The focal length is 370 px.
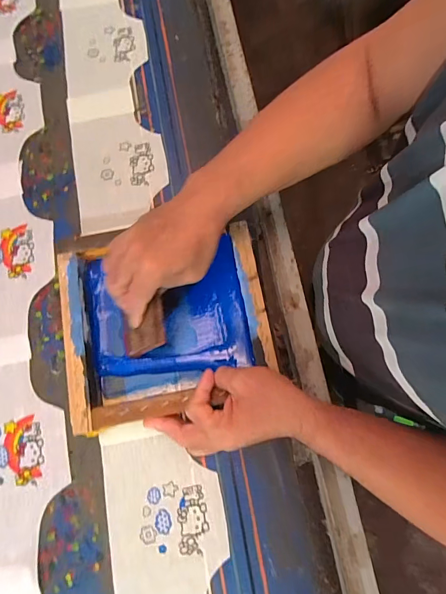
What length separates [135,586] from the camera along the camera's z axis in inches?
16.66

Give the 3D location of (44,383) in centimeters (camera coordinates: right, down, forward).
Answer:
(-23.3, 11.3, 48.4)

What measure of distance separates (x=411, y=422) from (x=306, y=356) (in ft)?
0.57

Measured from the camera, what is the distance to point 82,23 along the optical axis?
63.2 centimetres

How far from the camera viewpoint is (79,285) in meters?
0.47

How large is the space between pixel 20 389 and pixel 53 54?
556 mm

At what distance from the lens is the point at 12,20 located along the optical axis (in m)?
0.66

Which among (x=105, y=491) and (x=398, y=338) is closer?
(x=398, y=338)

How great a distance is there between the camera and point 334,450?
37.7 centimetres

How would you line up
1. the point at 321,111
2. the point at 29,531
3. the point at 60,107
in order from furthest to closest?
1. the point at 60,107
2. the point at 29,531
3. the point at 321,111

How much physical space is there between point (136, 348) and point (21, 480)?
22.1 centimetres

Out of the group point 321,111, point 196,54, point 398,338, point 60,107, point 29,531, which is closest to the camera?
point 398,338

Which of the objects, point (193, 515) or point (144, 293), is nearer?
point (144, 293)

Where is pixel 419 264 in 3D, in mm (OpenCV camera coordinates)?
(163, -27, 309)

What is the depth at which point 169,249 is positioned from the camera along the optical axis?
1.245 ft

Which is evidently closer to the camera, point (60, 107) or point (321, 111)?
point (321, 111)

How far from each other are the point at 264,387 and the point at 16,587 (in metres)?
0.37

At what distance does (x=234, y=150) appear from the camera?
1.314 ft

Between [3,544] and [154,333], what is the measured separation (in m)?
0.31

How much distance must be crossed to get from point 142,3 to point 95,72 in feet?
0.55

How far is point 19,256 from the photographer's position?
0.53 meters

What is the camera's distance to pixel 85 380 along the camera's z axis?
0.44 m

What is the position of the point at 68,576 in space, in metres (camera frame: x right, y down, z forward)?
(-0.178, 0.322, 0.428)
